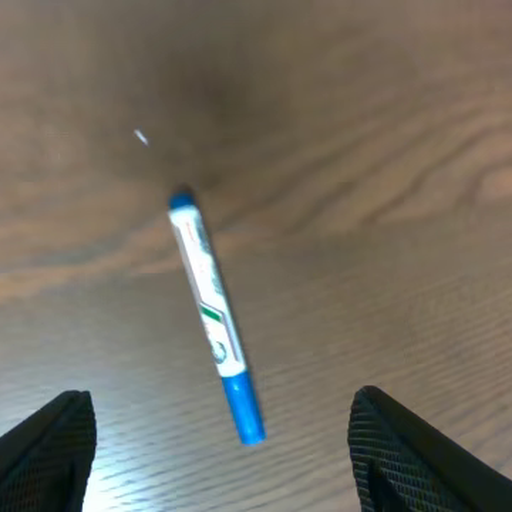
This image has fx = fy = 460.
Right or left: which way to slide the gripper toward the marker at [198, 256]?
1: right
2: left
2
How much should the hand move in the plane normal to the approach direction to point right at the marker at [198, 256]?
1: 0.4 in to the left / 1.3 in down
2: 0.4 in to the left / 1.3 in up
1
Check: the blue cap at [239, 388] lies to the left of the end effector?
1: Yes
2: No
2
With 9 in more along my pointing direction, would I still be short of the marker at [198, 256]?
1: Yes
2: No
2
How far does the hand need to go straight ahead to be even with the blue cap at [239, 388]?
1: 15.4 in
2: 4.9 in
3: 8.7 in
2
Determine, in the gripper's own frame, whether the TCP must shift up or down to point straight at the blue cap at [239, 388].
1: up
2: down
2
